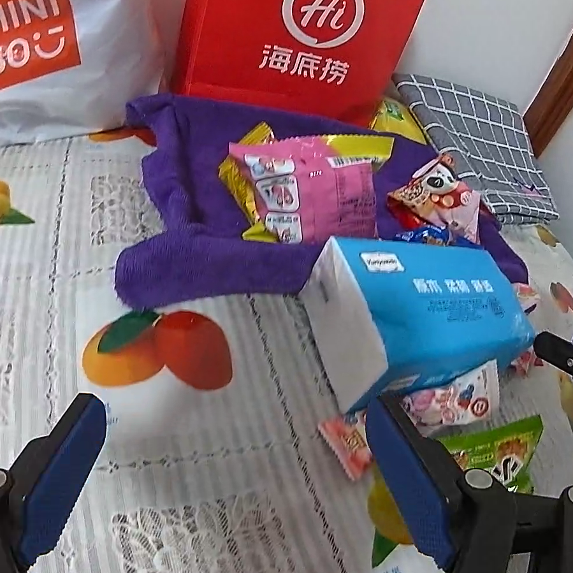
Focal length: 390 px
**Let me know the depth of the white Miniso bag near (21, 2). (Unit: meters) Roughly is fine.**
Approximately 0.20 meters.

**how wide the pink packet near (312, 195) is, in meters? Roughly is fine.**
Something like 0.07 meters.

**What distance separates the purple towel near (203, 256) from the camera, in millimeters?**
Depth: 219 millimeters.

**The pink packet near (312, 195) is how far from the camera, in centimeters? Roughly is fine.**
22 centimeters, roughly.

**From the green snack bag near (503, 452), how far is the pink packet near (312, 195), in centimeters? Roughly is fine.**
I'd say 18 centimeters.

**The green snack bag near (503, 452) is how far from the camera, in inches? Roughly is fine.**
Estimated at 6 inches.

